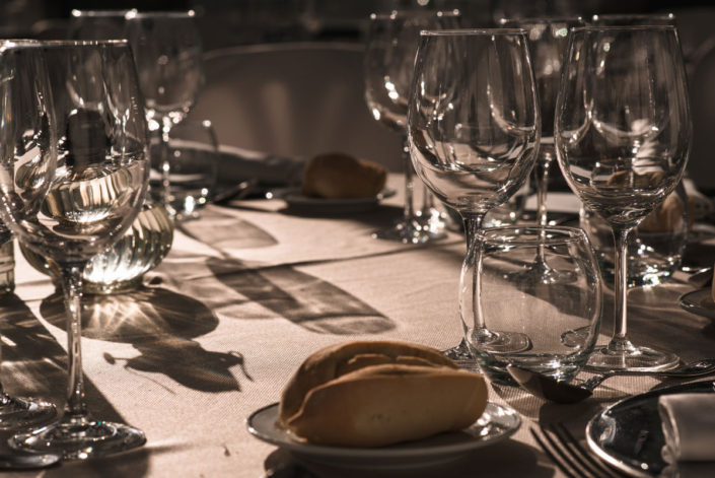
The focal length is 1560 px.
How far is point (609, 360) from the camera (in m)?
1.094
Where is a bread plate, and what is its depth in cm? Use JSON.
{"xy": [390, 455], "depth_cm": 85.5}
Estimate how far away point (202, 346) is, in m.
1.154
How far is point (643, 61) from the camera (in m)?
1.062
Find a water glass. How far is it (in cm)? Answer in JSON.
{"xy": [530, 301], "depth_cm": 99.4}
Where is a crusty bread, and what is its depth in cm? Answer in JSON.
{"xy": [379, 394], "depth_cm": 86.7}
